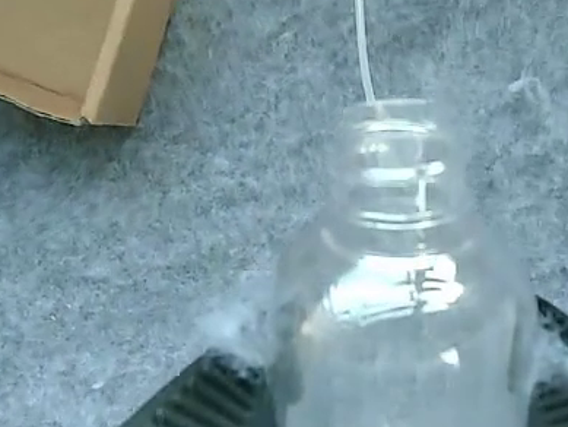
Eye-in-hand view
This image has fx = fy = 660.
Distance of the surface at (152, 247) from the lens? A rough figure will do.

268 mm

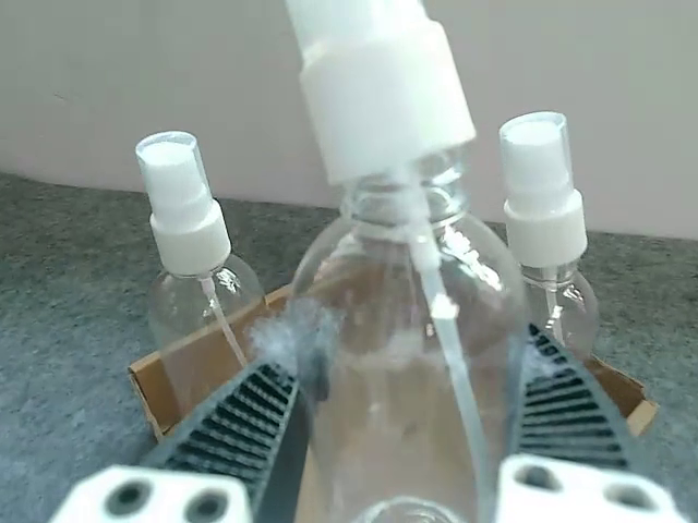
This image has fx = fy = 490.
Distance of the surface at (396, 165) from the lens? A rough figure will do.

81 mm

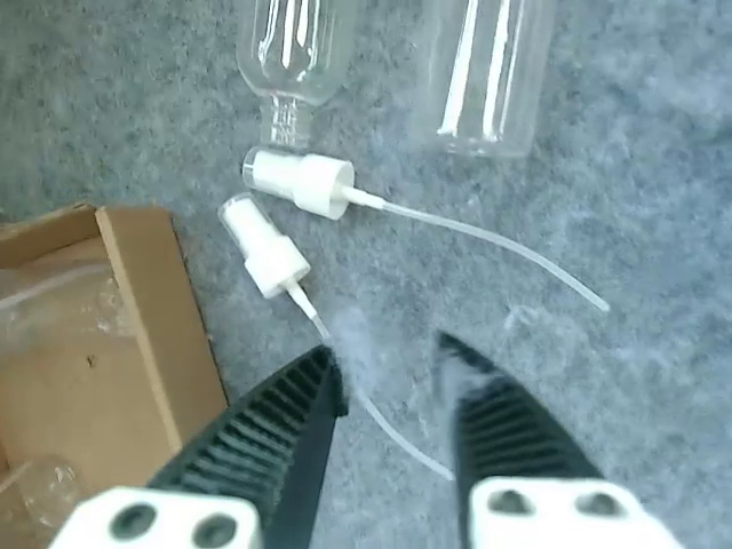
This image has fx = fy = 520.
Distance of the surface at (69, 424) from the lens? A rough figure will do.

267 mm

